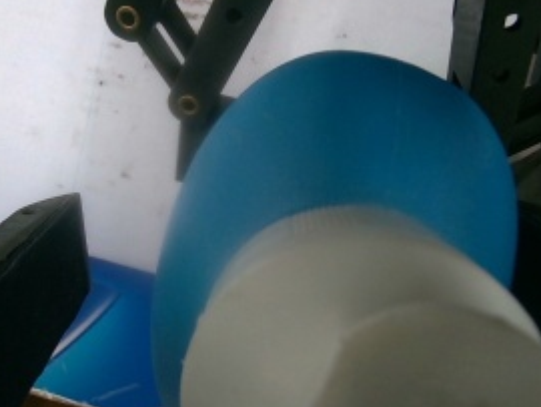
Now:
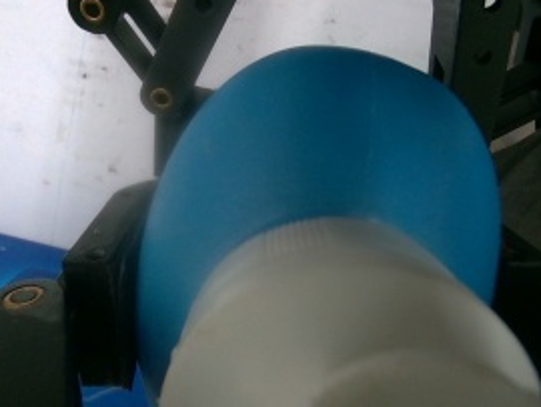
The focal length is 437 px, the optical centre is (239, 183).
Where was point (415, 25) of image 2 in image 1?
[425, 41]
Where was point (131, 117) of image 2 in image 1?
[145, 124]
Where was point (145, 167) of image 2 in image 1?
[160, 172]
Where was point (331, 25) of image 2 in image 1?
[343, 39]
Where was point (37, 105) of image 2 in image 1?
[53, 110]
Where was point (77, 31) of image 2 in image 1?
[95, 39]
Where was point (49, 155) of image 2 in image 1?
[63, 159]
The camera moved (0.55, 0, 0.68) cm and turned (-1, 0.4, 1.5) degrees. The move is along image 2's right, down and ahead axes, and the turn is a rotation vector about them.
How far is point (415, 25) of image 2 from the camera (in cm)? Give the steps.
Match in image 1: (425, 41)
Lens distortion: small
Without the rotation = (425, 41) rotated by (1, -0.4, -1.5) degrees = (419, 28)
Parallax in x = 419 − 415 = 4 px, too small to triangulate
Depth by eye ≈ 31.9 cm
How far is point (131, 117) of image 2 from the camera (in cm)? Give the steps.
Match in image 1: (145, 124)
Lens distortion: small
Without the rotation = (145, 124) rotated by (1, -0.4, -1.5) degrees = (140, 119)
Parallax in x = 140 − 131 = 9 px, too small to triangulate
Depth by eye ≈ 34.5 cm
